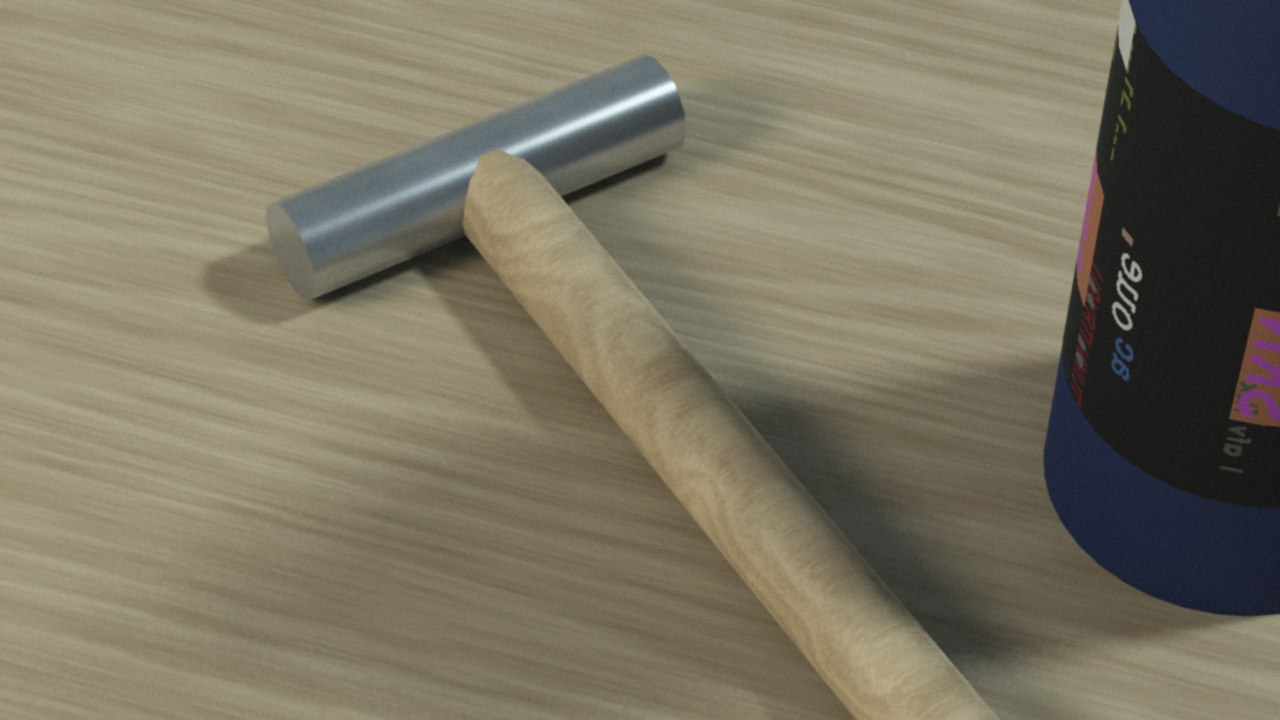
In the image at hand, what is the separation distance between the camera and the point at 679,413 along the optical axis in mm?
806

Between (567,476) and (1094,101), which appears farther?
(1094,101)

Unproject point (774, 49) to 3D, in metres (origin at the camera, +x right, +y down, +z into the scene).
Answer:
(0.037, -0.085, 0.930)

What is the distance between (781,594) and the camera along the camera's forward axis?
77.7 centimetres

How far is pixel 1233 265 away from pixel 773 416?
0.511 feet

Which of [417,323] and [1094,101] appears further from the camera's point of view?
[1094,101]

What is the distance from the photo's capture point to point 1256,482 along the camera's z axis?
30.08 inches

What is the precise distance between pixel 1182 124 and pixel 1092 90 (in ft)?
0.72

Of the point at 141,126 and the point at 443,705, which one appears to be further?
the point at 141,126

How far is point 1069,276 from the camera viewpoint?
2.867 ft

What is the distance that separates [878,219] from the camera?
0.89m

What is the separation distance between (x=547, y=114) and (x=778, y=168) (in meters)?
0.07

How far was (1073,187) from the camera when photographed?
89.6cm

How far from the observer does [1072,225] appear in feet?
2.91

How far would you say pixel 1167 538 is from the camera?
2.581 feet

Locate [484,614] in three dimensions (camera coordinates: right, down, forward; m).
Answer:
(-0.037, 0.060, 0.794)

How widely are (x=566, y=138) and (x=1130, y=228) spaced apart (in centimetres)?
18.5
